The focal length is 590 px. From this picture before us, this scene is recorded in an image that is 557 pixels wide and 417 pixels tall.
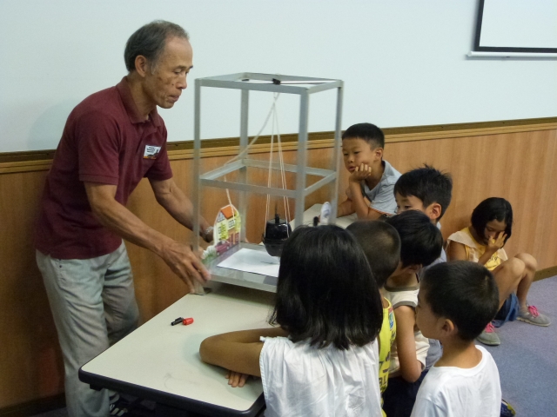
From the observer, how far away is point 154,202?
2.43m

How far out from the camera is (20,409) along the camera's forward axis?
2.28 meters

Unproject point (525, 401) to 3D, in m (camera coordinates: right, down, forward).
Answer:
(1.04, 0.81, 2.48)

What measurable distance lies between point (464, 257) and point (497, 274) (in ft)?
0.67

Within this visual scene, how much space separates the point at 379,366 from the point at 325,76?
1.63 m

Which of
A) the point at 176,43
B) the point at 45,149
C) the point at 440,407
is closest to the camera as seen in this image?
the point at 440,407

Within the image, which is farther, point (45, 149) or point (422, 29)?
point (422, 29)

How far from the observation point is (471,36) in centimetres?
312

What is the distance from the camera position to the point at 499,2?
312 centimetres

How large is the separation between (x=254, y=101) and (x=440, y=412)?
163 cm

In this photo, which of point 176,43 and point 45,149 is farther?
point 45,149

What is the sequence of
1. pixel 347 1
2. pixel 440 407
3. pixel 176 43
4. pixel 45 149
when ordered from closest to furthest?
pixel 440 407, pixel 176 43, pixel 45 149, pixel 347 1

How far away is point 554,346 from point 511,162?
3.56ft

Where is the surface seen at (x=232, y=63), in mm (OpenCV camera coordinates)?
(-191, -605, 2463)

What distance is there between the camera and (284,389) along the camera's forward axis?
1.26m

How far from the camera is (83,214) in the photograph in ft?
6.10

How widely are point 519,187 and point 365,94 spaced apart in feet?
4.16

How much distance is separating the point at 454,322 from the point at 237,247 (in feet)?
2.80

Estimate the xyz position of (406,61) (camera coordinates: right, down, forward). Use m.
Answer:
(0.65, -0.74, 2.98)

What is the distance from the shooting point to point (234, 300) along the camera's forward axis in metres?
1.80

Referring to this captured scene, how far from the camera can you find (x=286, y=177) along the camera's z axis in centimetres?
206

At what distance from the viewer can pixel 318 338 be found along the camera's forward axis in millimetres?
1254

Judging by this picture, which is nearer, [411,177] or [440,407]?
[440,407]
